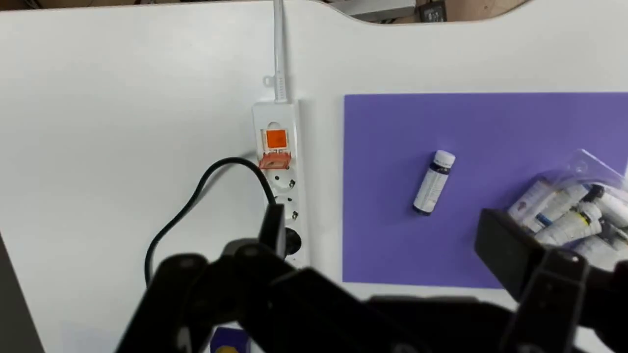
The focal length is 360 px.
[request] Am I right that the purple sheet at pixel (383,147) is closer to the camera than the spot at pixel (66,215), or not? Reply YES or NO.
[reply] YES
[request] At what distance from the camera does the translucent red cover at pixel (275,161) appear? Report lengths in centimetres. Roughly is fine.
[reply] Around 41 cm.
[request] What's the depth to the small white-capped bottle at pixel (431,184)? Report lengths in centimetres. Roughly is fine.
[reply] Estimated at 42 cm.
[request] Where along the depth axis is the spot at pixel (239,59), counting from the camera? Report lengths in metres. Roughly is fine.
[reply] The camera is 0.41 m from the spot at pixel (239,59).
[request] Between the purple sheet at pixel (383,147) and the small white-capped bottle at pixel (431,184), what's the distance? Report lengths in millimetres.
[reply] About 71 mm.
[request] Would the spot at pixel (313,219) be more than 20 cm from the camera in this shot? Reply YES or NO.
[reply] YES
